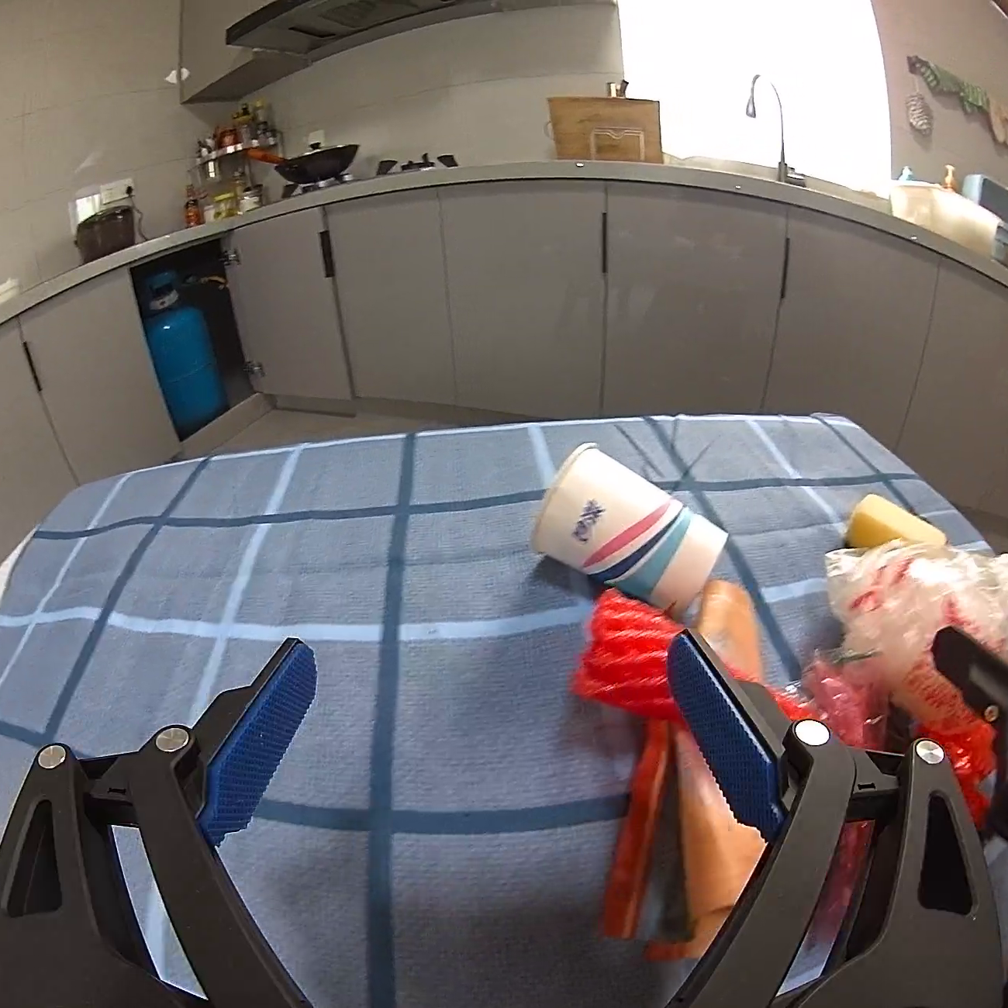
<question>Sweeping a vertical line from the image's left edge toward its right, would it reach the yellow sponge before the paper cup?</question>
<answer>no</answer>
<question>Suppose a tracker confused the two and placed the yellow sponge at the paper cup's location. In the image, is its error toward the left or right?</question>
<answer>left</answer>
